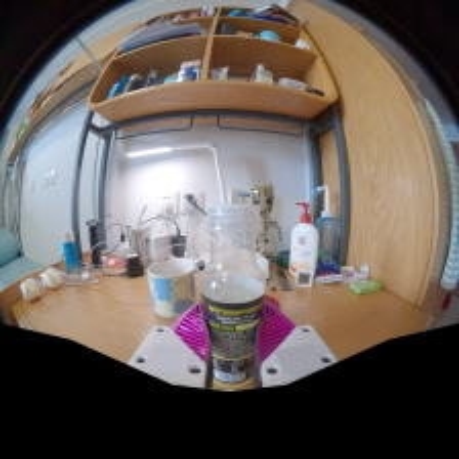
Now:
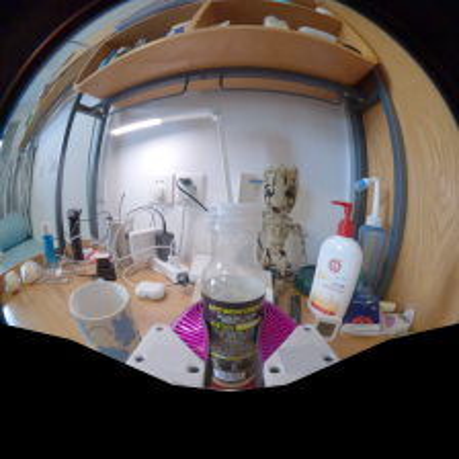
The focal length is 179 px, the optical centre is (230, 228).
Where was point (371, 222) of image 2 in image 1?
[325, 214]
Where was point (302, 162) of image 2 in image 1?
[273, 179]
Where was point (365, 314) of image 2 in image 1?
[330, 271]
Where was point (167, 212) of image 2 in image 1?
[176, 220]
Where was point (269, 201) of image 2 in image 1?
[256, 207]
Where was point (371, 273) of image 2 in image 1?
[330, 247]
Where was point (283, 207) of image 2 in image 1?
[265, 210]
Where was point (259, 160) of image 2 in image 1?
[243, 179]
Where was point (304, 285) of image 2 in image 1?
[284, 262]
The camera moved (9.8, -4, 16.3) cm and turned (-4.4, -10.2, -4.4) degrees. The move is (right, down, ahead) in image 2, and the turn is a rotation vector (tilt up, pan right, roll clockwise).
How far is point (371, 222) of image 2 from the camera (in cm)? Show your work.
In image 1: (325, 214)
Lens distortion: too large to triangulate
Estimated depth ≈ 27.4 cm
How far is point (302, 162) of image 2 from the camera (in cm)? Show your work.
In image 1: (273, 179)
Lens distortion: too large to triangulate
Estimated depth ≈ 43.9 cm
